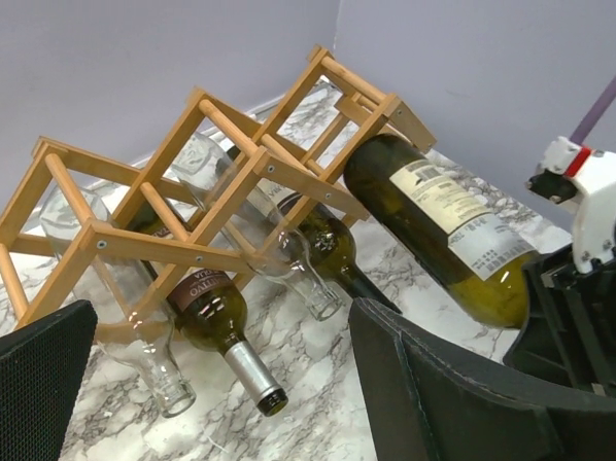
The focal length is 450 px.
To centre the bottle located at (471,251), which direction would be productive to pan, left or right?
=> Right.
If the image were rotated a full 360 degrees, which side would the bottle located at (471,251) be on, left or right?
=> Right.
